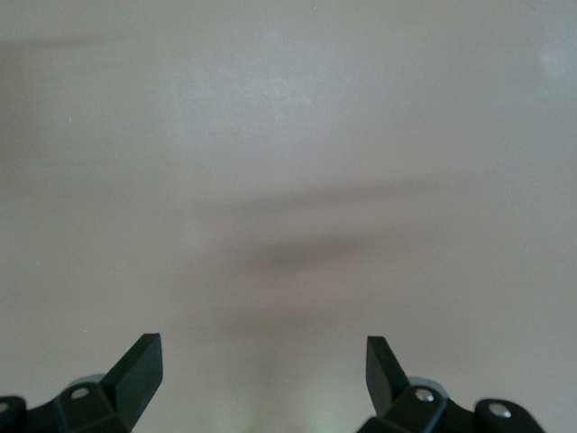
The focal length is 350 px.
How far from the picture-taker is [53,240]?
56.3 cm

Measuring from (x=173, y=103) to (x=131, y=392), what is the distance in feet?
1.552

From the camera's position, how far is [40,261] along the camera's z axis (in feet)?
1.873

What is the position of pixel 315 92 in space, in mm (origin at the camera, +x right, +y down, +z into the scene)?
(36, -184, 512)

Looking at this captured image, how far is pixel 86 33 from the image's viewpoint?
1.629ft

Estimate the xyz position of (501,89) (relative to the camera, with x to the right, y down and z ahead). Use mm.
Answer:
(311, -189, 509)

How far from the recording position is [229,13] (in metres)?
0.489

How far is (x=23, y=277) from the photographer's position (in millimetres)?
577

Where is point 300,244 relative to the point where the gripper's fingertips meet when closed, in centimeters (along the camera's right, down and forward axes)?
(2.7, -1.6, 39.8)

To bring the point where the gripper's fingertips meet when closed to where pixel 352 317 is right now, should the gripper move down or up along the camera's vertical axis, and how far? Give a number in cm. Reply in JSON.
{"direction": "down", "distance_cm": 10.8}

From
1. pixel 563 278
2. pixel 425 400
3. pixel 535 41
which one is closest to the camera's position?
pixel 425 400

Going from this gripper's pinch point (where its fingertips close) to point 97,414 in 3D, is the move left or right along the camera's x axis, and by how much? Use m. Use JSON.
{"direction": "left", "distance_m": 0.044}

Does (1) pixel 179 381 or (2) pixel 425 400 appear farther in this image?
(1) pixel 179 381

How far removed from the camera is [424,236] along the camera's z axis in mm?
558

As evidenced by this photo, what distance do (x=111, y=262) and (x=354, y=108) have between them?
1.507ft

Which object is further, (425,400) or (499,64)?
(499,64)

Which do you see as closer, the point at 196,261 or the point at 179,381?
the point at 196,261

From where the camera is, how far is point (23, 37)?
49.8cm

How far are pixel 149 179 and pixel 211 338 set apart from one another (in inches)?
11.30

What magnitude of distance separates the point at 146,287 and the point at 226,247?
0.154m

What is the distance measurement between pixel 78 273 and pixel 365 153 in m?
0.505

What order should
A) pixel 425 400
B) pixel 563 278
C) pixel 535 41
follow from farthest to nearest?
1. pixel 563 278
2. pixel 535 41
3. pixel 425 400

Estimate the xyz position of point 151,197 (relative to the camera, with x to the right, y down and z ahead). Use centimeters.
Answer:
(-22.0, -3.3, 54.7)

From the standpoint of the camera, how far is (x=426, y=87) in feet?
1.672

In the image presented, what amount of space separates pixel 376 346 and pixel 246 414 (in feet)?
1.953

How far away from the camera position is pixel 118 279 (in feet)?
1.892

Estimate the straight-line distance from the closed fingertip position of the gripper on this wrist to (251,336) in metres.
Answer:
0.460
